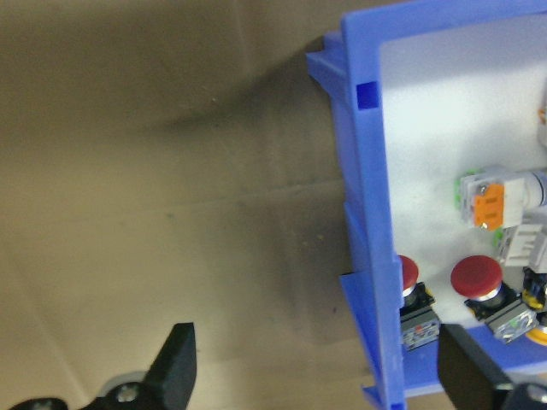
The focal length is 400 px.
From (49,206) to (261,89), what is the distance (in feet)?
0.567

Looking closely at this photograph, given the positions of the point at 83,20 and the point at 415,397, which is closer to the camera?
the point at 83,20

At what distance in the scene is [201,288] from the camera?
1.053 feet

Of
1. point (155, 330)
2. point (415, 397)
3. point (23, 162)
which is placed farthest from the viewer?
point (415, 397)

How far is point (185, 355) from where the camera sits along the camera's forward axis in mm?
129

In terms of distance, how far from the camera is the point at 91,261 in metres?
0.305

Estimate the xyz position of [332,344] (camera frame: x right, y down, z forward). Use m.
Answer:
(0.049, 0.125, 0.354)

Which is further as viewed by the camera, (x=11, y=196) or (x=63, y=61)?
(x=11, y=196)

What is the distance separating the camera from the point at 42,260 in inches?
11.89

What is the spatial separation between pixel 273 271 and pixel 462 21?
0.229m

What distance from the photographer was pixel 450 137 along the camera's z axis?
0.266m

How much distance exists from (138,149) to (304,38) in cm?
13.2

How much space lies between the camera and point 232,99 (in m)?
0.260

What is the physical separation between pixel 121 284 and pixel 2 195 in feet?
0.347

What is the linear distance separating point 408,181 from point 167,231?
0.180 meters

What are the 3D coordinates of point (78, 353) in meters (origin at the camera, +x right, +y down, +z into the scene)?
(-0.171, 0.127, 0.340)

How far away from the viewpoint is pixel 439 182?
11.01 inches

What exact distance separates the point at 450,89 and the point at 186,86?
6.67 inches

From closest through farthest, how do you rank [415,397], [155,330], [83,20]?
[83,20] < [155,330] < [415,397]

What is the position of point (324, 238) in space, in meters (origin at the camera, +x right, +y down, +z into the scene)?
(0.037, 0.026, 0.309)

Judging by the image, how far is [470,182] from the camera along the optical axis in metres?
0.263

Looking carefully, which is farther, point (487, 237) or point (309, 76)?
point (487, 237)

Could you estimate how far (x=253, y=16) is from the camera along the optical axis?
0.785ft
